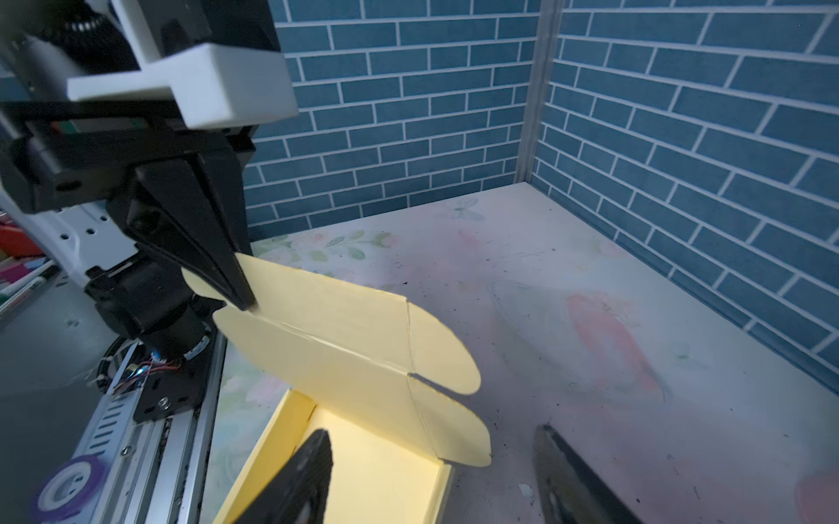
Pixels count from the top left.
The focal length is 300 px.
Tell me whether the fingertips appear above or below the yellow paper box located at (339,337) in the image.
below

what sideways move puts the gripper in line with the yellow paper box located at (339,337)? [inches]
1.7in left

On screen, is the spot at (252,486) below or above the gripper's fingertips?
below

